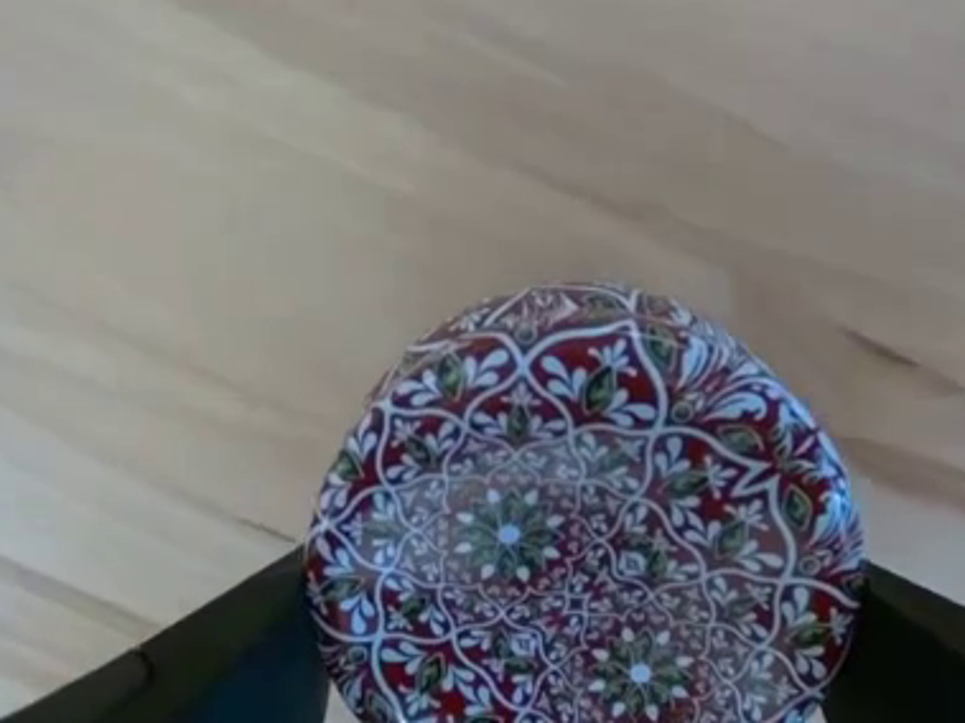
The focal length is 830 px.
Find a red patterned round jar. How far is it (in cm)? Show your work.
Location: (586, 563)
Endpoints: (355, 428), (820, 694)
Size in pixels = sqrt((820 - 355)^2 + (694 - 428)^2) = 536 px
True size: about 5.8 cm
Depth = focal length * true size / size in pixels = 830 * 5.8 / 536 = 9.0 cm
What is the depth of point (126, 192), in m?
0.122
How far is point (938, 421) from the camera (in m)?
0.124
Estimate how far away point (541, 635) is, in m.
0.091
